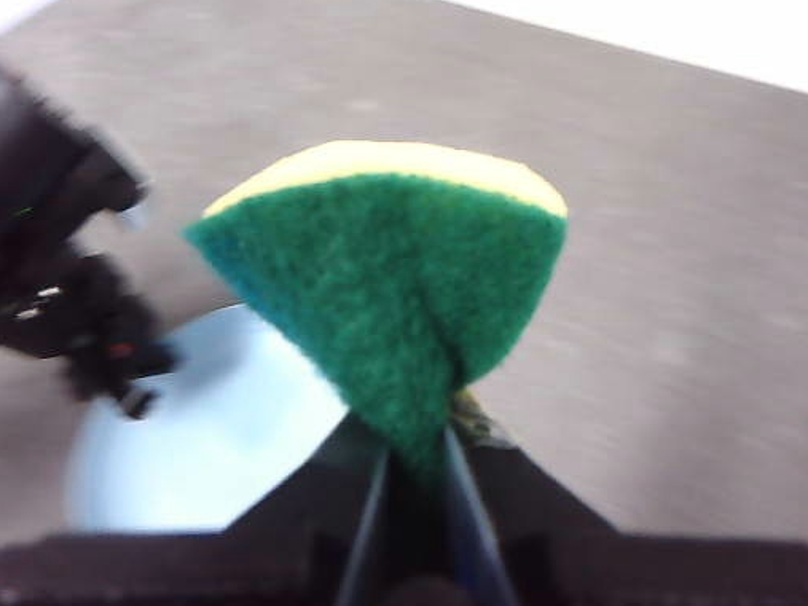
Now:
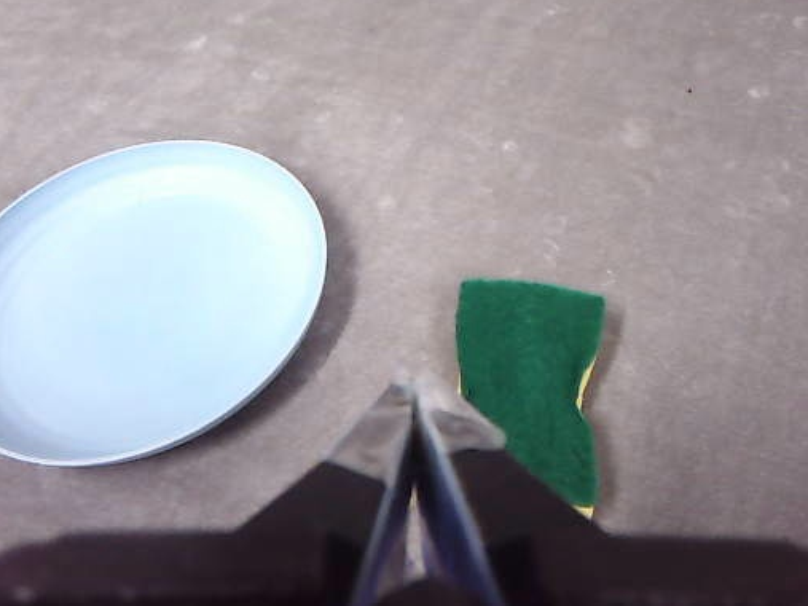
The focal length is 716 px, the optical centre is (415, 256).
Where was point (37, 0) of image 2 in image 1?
[159, 142]
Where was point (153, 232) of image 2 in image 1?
[262, 400]
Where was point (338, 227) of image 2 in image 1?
hidden
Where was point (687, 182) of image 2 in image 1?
[721, 405]
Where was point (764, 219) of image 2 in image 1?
[784, 452]
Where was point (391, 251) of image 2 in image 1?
hidden
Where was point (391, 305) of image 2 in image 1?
hidden
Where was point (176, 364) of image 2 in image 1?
hidden
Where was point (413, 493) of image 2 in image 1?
on the gripper
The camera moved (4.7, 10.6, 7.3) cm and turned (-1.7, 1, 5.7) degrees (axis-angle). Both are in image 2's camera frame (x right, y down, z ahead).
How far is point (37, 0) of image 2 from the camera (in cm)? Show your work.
Same point in image 1: (159, 142)
Lens distortion: small
Without the rotation = (159, 142) rotated by (1.7, -1, -5.7) degrees = (132, 146)
Parallax in y = 146 - 0 = 146 px
Pixels from centre = 146 - 256 = -110 px
Depth = (focal length × move down - pixels from centre × move ahead) / parallax = (716 × 10.6 - (-110) × 7.3) / 146 = (7589.6 - (-803)) / 146 = 8392.6 / 146 = 57.5 cm
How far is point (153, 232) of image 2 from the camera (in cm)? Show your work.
Same point in image 1: (262, 400)
Lens distortion: small
Without the rotation = (262, 400) rotated by (1.7, -1, -5.7) degrees = (264, 394)
Parallax in y = 394 - 232 = 162 px
Pixels from centre = 394 - 256 = 138 px
Depth = (focal length × move down - pixels from centre × move ahead) / parallax = (716 × 10.6 - 138 × 7.3) / 162 = (7589.6 - 1007.4) / 162 = 6582.2 / 162 = 40.6 cm
